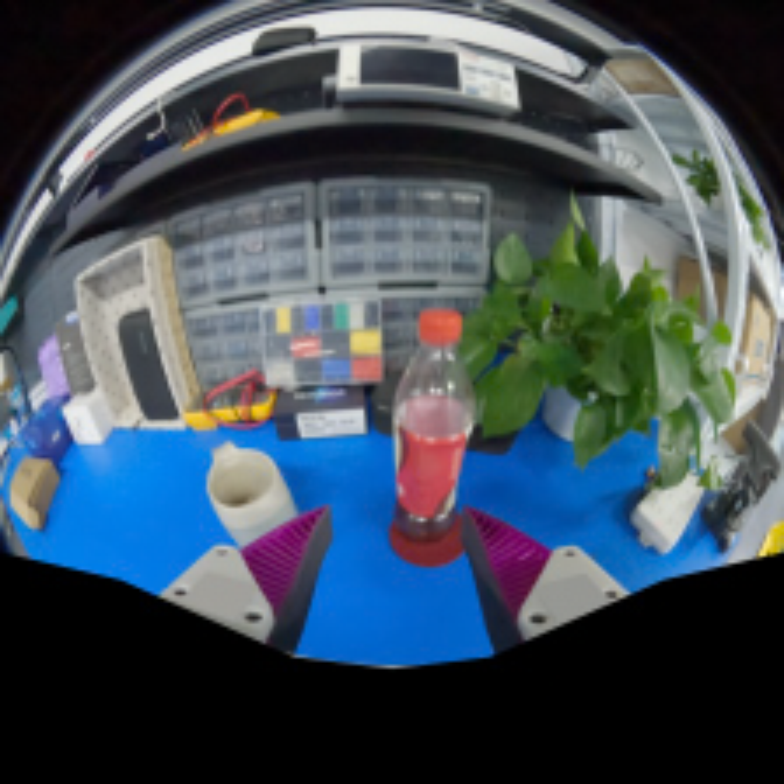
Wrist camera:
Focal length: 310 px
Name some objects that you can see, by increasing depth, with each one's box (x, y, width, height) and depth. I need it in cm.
- red drink bottle: [388, 308, 88, 259], 19.0 cm
- white ceramic mug: [206, 441, 92, 105], 27.0 cm
- red coaster: [388, 514, 78, 53], 28.6 cm
- white ceramic mug: [542, 388, 39, 53], 42.5 cm
- black cardboard box: [273, 385, 95, 56], 43.2 cm
- colorful component box: [262, 301, 123, 87], 46.1 cm

